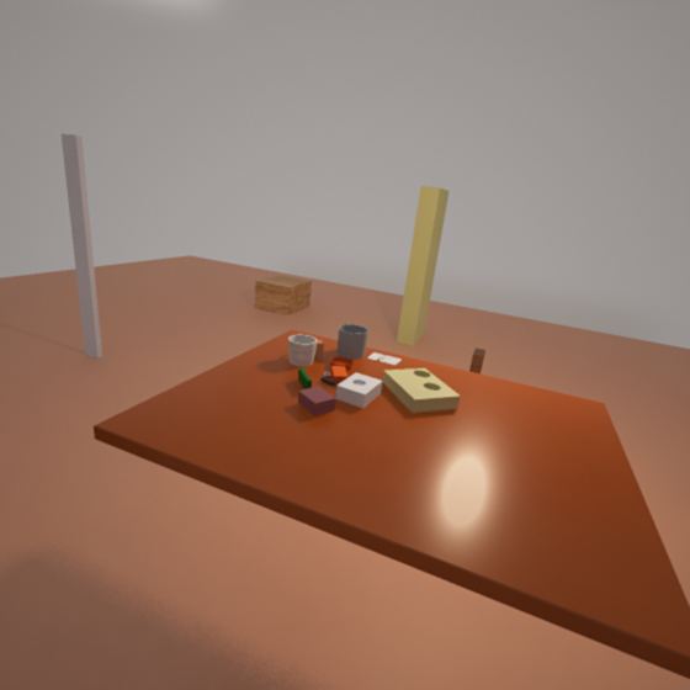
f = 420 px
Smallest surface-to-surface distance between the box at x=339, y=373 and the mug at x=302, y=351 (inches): 2.4
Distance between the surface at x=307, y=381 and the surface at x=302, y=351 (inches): 5.7
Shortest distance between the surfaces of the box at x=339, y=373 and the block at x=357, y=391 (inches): 0.8
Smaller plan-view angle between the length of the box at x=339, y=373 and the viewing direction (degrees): 9
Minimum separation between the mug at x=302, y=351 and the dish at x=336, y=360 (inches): 1.7
